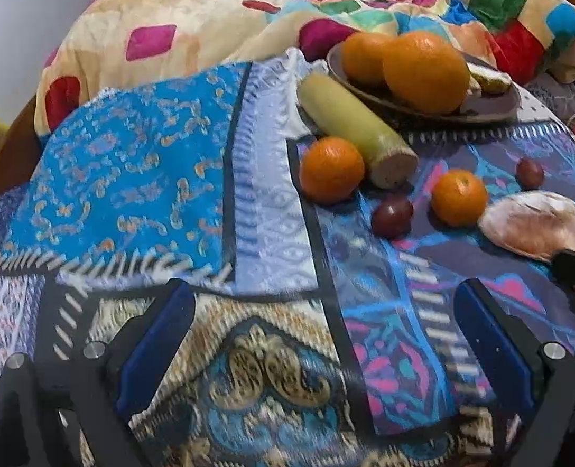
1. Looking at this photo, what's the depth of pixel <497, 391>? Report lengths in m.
I'd estimate 0.069 m.
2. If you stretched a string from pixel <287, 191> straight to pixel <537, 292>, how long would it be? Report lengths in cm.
roughly 15.4 cm
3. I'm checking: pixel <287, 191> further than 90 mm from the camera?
Yep.
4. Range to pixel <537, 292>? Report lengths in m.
Close to 0.133 m.
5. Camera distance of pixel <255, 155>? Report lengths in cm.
It's about 21.6 cm away.
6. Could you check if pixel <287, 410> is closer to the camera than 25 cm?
Yep.
